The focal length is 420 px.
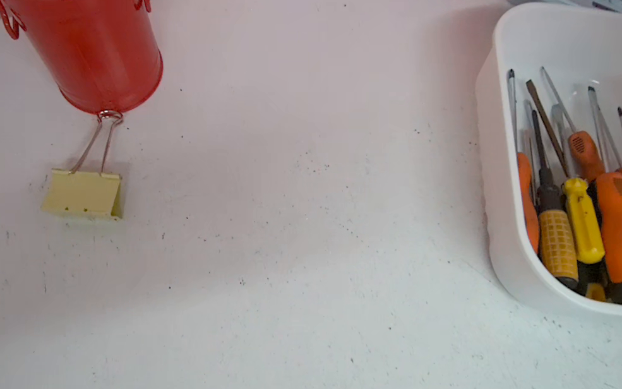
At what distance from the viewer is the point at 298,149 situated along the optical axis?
1.194 feet

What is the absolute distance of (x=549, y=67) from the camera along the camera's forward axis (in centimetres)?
42.7

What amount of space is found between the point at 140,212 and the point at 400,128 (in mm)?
230

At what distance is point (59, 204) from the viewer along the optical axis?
11.64 inches

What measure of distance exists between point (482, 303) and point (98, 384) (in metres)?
0.28

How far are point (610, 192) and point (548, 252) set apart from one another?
0.07m

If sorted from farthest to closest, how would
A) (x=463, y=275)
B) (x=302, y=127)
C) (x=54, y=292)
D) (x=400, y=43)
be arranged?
(x=400, y=43) → (x=302, y=127) → (x=463, y=275) → (x=54, y=292)

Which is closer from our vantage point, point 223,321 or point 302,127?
point 223,321

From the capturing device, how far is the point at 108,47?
0.30 meters

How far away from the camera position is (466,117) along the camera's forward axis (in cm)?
39.6

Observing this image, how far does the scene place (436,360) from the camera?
30.5 centimetres

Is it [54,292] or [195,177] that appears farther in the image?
[195,177]

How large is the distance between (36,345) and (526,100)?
0.45m

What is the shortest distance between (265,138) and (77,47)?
154 millimetres

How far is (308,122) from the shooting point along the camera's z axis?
37.6 cm

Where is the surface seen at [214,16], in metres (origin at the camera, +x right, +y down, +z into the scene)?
(-0.096, -0.164, 0.416)

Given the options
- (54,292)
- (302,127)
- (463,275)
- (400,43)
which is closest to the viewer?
(54,292)

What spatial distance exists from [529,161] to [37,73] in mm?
440

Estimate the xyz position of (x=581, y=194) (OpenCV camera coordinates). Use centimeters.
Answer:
(21.1, 0.1, 34.5)

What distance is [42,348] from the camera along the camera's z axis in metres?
0.28

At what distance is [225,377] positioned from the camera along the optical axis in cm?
28.5

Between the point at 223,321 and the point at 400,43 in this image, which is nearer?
the point at 223,321

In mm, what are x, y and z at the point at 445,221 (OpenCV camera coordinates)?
(108, 21, 350)
